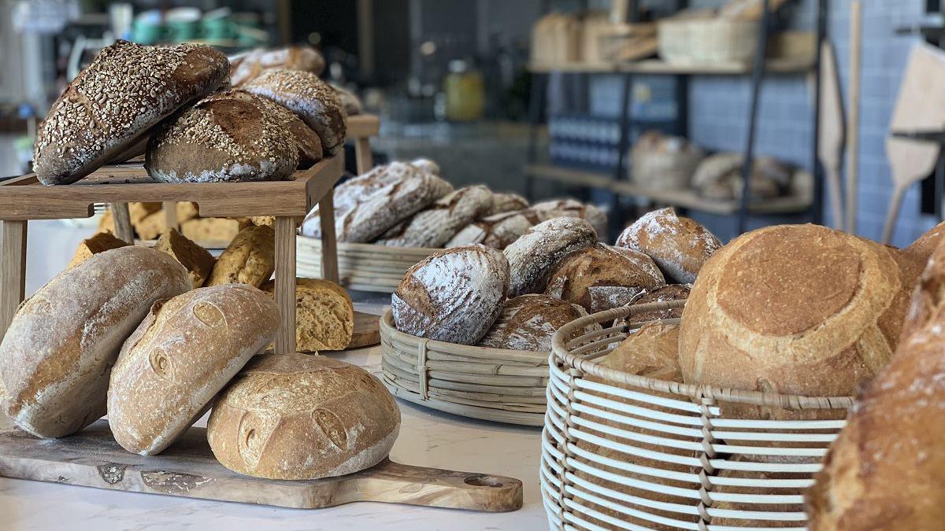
Taking the spot at x=644, y=449 as the reference, how far behind it is the bread loaf @ x=120, y=105 in depth? -> around 45 cm
Tell me how far it is between the bread loaf @ x=120, y=105 and the spot at x=317, y=447. -> around 50 cm
Which is closer to the camera if you compare the spot at x=317, y=447 and the spot at x=814, y=426? -> the spot at x=814, y=426
depth of the spot at x=776, y=308 -> around 129 cm
